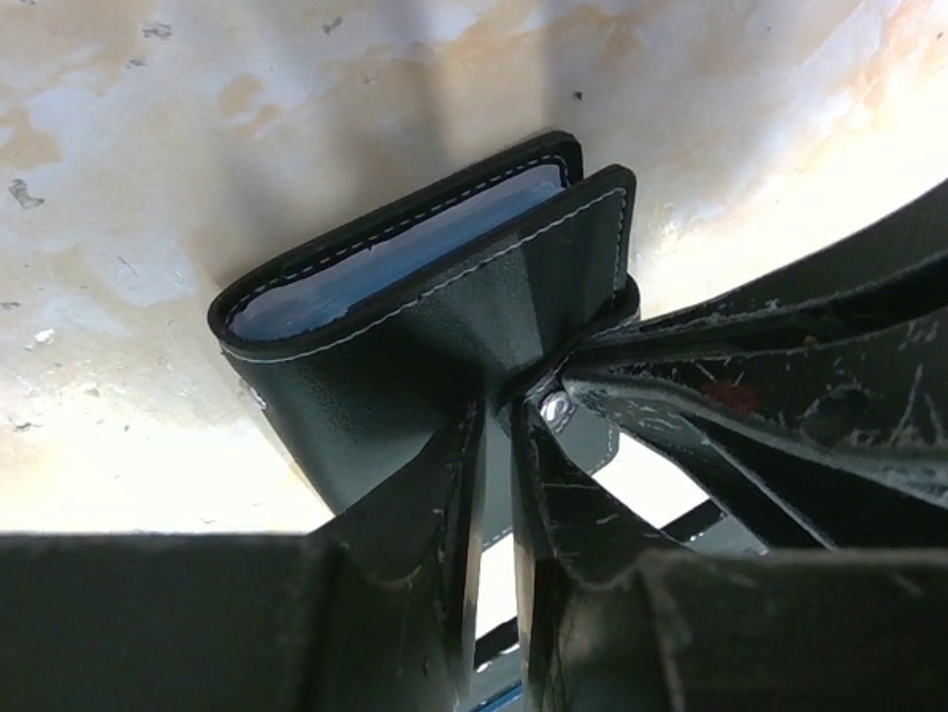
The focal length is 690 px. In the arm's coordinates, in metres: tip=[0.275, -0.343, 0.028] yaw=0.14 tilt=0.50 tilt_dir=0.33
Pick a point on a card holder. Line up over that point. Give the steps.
Card holder: pixel (427, 306)
Spot straight below the gripper: (483, 408)
Gap right in the image ≈ -0.011 m
Gap up in the image ≈ 0.034 m
Image right, in the arm's axes = (cos(yaw), sin(yaw)) = (cos(0.14), sin(0.14)) = (0.990, 0.140)
Image up, in the arm's axes = (-sin(yaw), cos(yaw)) = (-0.140, 0.990)
Move = gap right · image right + gap up · image up = -0.011 · (0.990, 0.140) + 0.034 · (-0.140, 0.990) = (-0.016, 0.032) m
New position = tip + move = (0.275, -0.343) + (-0.016, 0.032) = (0.259, -0.311) m
Distance to move = √((-0.016)² + 0.032²) = 0.036 m
Already lined up (within 0.02 m)? 0.036 ≥ 0.02, so no
